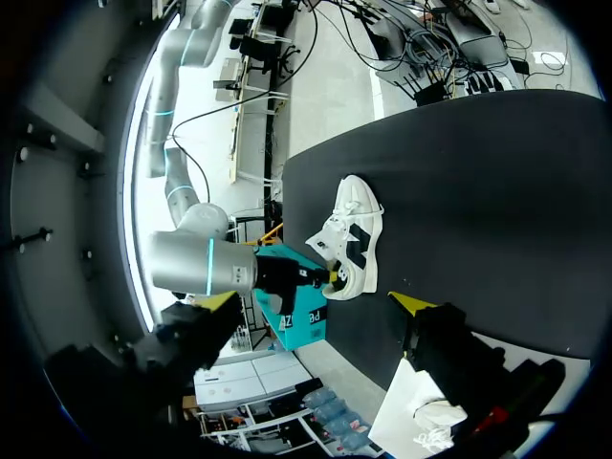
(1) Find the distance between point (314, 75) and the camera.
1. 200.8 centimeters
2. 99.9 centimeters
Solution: 1.
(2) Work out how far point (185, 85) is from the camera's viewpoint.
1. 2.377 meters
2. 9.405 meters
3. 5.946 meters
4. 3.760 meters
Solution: 1.
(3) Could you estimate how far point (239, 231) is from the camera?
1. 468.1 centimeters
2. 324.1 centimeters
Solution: 2.
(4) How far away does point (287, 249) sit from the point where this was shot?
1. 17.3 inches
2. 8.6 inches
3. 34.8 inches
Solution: 3.
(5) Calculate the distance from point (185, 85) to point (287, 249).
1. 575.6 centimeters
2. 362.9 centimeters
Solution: 2.
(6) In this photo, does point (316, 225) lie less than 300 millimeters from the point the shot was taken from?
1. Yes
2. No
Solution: 2.
